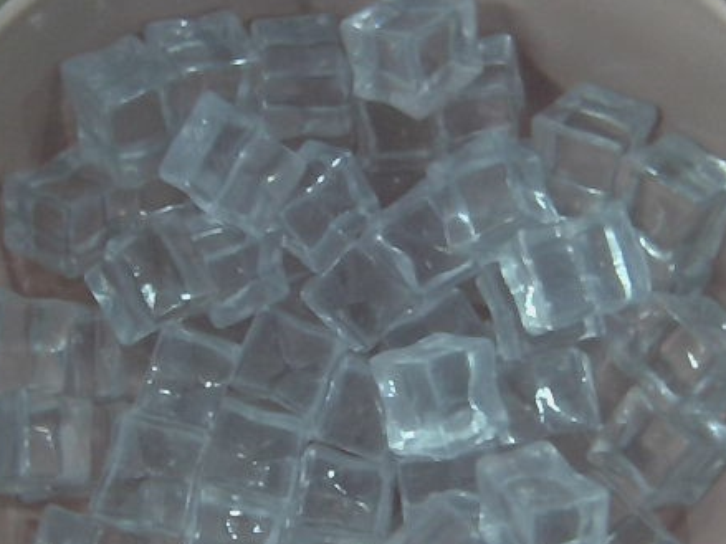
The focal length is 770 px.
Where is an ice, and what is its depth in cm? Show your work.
Position in the image: (412, 45)
Endpoints: (349, 58), (477, 44)
Apparent size = √((477 − 349)² + (58 − 44)²) = 129 px
Actual size ≈ 3.0 cm
Depth = focal length × actual size ÷ apparent size = 770 × 3.0 ÷ 129 = 17.9 cm
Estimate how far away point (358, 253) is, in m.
0.193
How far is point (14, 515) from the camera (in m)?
0.186
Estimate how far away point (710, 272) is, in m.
0.183
